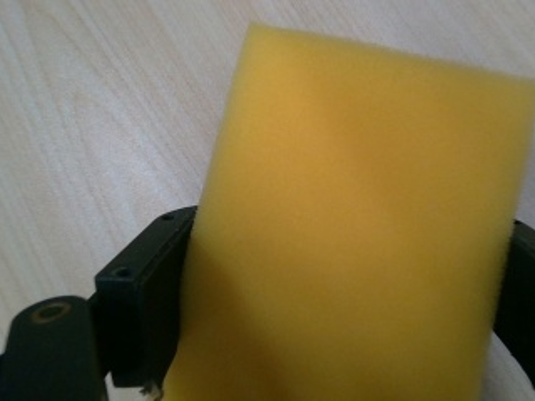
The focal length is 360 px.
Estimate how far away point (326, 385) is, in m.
0.075
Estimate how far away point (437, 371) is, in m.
0.075
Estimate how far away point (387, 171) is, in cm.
7.5
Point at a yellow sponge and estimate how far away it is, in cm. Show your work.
Location: (350, 236)
Opposite edges: (199, 208), (500, 269)
Size in pixels = √((500 − 199)² + (269 − 208)²) = 307 px
Real size ≈ 6.7 cm
Distance = focal length × real size / size in pixels = 360 × 6.7 / 307 = 7.9 cm
